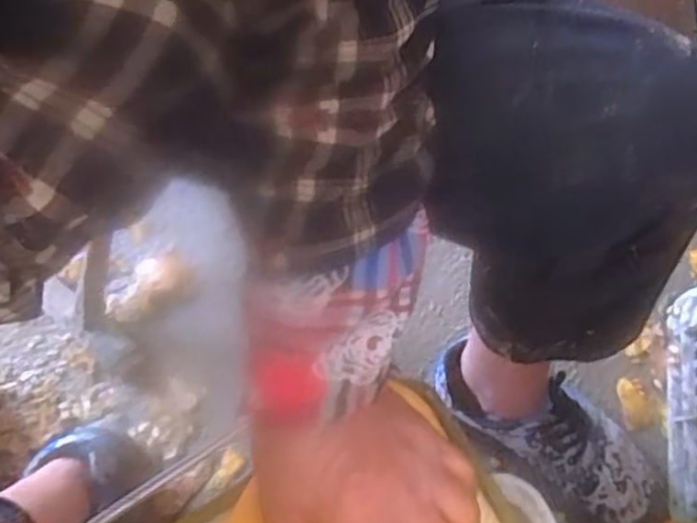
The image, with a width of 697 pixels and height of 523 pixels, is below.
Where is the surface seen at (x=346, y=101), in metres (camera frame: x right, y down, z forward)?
(0.000, -0.071, 0.315)

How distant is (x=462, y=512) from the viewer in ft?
1.333

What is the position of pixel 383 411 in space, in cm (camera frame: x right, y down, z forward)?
(2.1, 7.8, 40.4)

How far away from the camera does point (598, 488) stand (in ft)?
2.241

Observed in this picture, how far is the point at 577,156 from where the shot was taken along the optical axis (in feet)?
1.088

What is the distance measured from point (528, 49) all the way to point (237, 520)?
339 mm

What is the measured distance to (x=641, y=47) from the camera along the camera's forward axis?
32.1 cm

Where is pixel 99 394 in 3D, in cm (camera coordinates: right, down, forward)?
(-24.7, 12.9, 81.7)

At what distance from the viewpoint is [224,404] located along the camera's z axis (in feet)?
2.611

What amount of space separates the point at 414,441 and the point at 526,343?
0.165 meters

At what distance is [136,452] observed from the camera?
79.4cm

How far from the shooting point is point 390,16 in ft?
0.986

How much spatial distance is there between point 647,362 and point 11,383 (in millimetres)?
663

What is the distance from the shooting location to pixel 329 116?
0.321 m

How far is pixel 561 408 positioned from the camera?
2.191ft

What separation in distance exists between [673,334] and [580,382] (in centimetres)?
11.4
